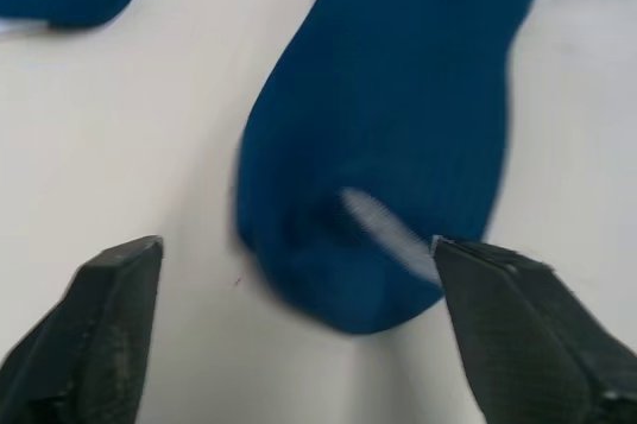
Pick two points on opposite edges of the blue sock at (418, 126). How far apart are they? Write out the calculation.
Physical size ≈ 7.7 cm
Edge pixels: (261, 92), (504, 145)
Apparent size = sqrt((504 - 261)^2 + (145 - 92)^2) = 249 px
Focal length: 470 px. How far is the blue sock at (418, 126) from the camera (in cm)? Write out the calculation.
Depth = focal length * physical size / apparent size = 470 * 7.7 / 249 = 14.5 cm
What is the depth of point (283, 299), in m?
0.12
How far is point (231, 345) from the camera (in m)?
0.11
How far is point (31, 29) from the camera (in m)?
0.17
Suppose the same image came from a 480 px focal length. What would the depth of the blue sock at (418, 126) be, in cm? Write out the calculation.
Depth = focal length * physical size / apparent size = 480 * 7.7 / 249 = 14.8 cm
